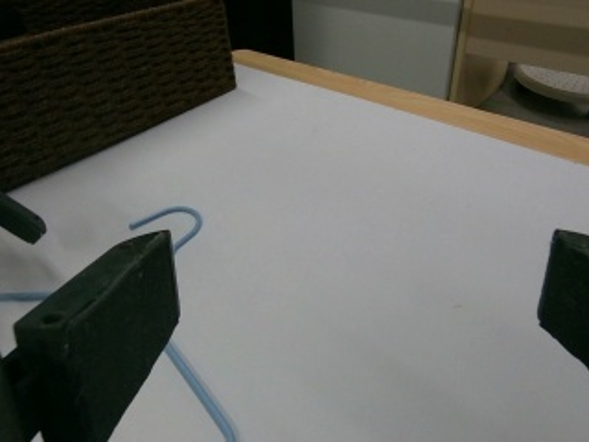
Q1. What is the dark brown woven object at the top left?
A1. It is a wicker basket.

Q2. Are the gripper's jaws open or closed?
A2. Open.

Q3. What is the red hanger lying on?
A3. The hanger is blue; it's on a white surface.

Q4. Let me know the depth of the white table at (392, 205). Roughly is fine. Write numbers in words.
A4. Thirteen inches

